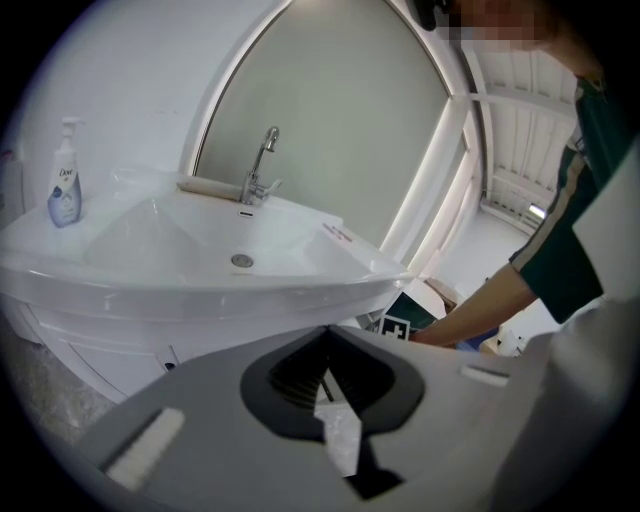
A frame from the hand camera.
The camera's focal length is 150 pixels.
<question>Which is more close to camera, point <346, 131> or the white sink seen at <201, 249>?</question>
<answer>white sink seen at <201, 249></answer>
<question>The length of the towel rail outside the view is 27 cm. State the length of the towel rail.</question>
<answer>The towel rail is 27 cm long.</answer>
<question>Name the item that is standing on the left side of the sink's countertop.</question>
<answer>A pump bottle</answer>
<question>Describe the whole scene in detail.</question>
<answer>A wide fisheye view shows a white sink with a chrome faucet and a pump bottle standing on its left side, with a large framed panel on the wall behind it. On the right, a person in a dark green sleeve with a pale stripe reaches down beside the sink. A grey device with a black central part fills the foreground.</answer>
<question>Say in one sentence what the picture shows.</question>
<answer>The picture shows a white washbasin with a faucet and a pump bottle, seen from a gripper-mounted camera while a person reaches in from the right.</answer>
